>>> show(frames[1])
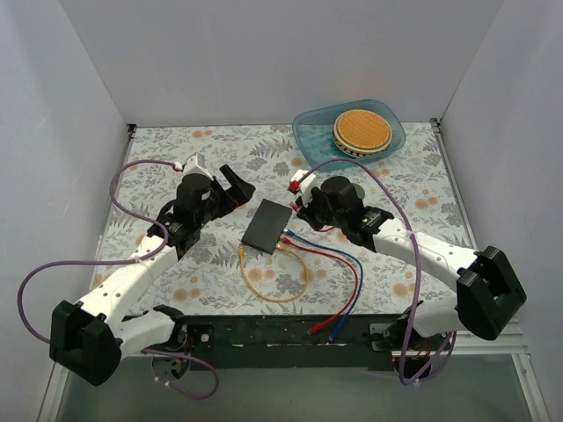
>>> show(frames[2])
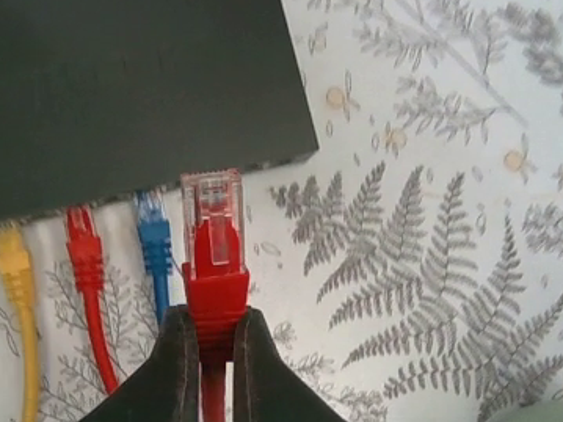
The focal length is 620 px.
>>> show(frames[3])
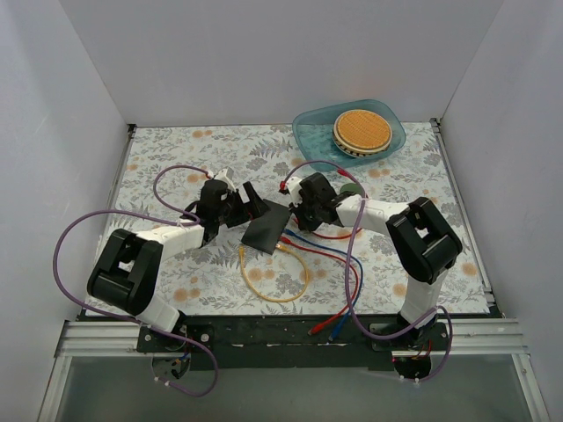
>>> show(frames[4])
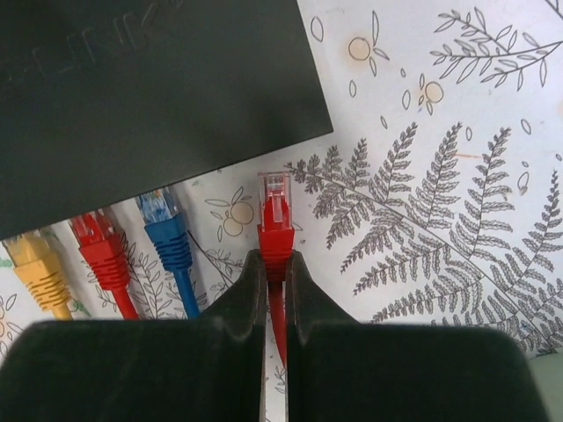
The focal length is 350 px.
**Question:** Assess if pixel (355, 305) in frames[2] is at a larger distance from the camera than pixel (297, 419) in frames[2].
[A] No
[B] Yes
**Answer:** [B] Yes

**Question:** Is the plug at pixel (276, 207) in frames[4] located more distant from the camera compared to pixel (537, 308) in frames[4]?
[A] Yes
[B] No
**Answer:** [B] No

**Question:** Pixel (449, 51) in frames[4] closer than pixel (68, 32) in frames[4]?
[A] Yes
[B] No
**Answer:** [B] No

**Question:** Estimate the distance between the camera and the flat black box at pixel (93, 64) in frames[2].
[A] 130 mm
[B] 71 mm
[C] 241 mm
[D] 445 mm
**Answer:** [C] 241 mm

